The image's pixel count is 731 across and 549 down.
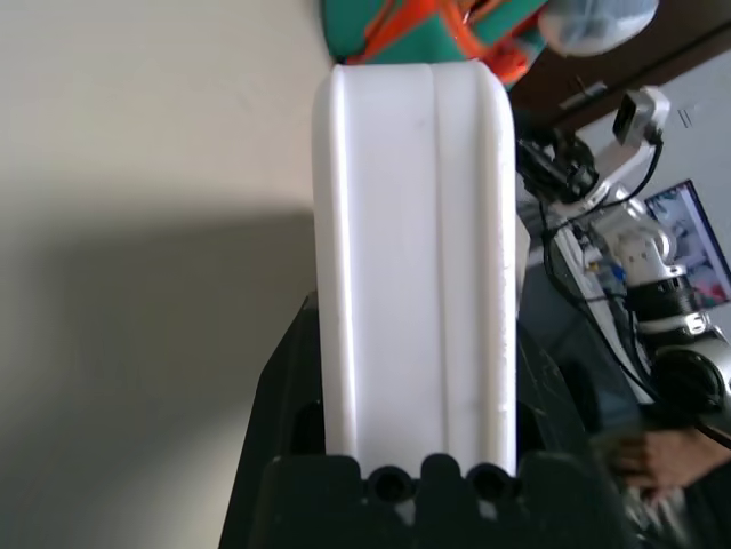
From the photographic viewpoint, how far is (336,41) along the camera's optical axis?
400mm

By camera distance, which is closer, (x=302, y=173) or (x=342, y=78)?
(x=342, y=78)

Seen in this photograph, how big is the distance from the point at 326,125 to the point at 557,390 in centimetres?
6.0

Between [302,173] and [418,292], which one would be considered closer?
[418,292]

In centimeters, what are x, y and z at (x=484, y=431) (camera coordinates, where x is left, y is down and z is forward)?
(-1.8, 2.4, 7.0)

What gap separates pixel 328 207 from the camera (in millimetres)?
71

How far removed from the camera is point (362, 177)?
0.071m

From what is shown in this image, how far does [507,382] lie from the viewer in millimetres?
70

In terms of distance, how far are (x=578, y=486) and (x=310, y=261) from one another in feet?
0.677

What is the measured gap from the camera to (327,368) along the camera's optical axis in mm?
73

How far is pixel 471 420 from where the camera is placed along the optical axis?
0.070 meters

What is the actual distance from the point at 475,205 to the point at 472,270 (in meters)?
0.010

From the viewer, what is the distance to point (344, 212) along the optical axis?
2.79 inches

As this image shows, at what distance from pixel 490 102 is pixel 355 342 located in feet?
0.142

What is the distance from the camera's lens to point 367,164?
0.071 m

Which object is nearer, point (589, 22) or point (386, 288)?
point (386, 288)

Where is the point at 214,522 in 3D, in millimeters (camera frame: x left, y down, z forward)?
(52, 83, 152)

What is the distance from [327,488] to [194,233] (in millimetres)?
153

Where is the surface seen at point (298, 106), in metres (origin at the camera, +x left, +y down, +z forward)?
(0.046, -0.115, 0.305)

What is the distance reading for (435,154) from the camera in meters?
0.071
